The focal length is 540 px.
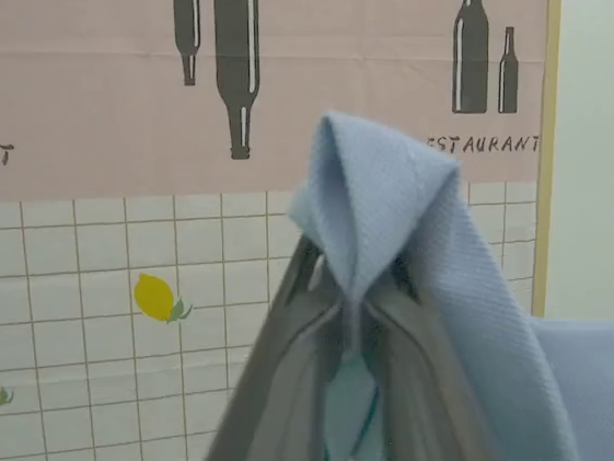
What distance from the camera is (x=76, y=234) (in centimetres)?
56.1

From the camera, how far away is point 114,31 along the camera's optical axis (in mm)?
523

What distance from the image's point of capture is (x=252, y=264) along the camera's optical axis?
1.987 feet

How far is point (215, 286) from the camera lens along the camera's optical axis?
60.3 centimetres

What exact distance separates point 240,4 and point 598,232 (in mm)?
712

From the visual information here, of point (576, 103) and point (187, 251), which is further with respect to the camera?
point (576, 103)

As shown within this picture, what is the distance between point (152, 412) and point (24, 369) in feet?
0.467

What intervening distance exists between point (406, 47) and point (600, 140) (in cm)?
46.9

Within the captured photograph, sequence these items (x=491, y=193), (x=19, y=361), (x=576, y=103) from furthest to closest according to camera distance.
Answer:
(x=576, y=103), (x=491, y=193), (x=19, y=361)

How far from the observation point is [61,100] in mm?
528

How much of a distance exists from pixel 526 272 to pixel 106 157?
517 millimetres

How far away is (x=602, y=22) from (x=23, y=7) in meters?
0.823

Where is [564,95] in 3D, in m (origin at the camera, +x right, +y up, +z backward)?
(0.413, 0.217, -0.826)

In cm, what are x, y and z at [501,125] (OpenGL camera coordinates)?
(23.5, 12.8, -62.8)

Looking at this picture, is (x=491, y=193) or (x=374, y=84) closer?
(x=374, y=84)

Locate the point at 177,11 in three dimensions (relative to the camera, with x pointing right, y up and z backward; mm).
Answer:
(-131, 223, -530)

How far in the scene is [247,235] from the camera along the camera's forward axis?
597 millimetres

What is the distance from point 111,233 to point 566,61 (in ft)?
2.366

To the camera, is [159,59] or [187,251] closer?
[159,59]

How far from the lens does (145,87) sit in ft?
1.774

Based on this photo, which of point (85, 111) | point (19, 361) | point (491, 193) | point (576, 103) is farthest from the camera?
point (576, 103)

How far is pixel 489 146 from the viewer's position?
63.0cm

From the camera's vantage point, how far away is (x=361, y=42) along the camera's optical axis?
57.4 centimetres
